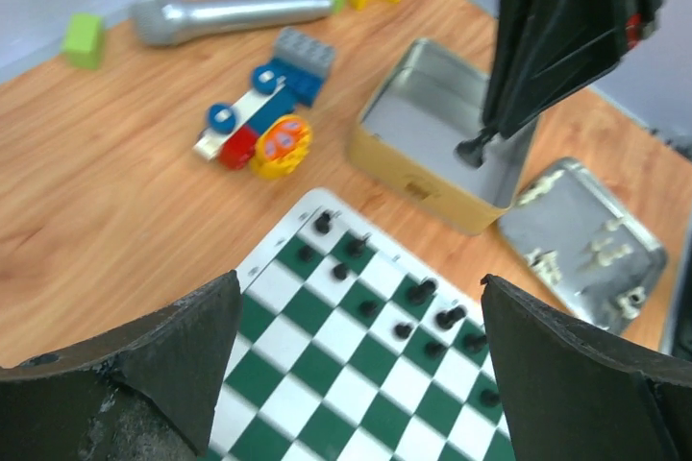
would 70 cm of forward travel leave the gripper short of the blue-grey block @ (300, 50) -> no
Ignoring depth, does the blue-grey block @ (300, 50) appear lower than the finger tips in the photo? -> no
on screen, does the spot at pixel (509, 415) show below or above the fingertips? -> below
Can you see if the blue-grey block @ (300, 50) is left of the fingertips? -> yes
